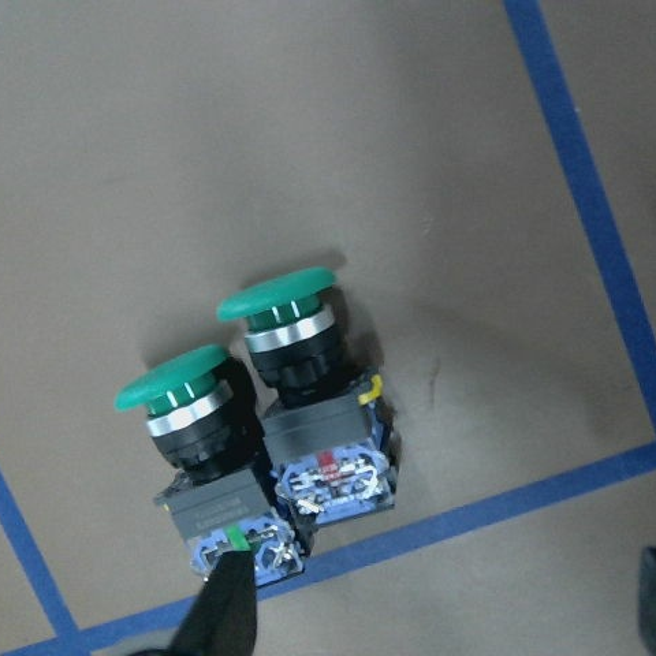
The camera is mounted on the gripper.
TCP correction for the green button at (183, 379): left by 7.9 cm; up by 3.9 cm
